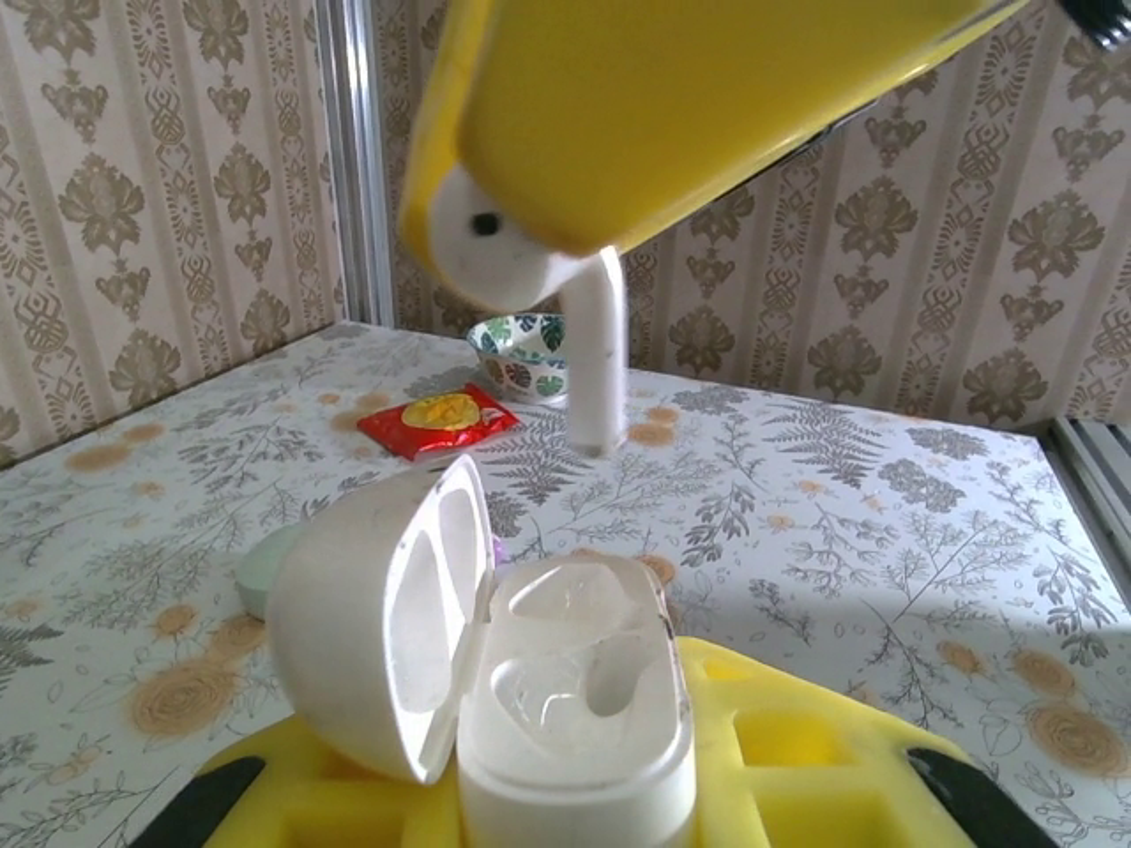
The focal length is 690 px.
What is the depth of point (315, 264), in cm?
75.4
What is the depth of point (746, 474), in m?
0.508
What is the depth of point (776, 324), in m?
0.677
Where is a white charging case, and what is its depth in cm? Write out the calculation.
Pixel: (566, 707)
Opposite edges: (295, 543), (695, 790)
Span in the image = √((695 − 295)² + (790 − 543)²) = 470 px
Actual span ≈ 3.9 cm
Distance from the camera = focal length × actual span ÷ span in the image = 690 × 3.9 ÷ 470 = 5.7 cm
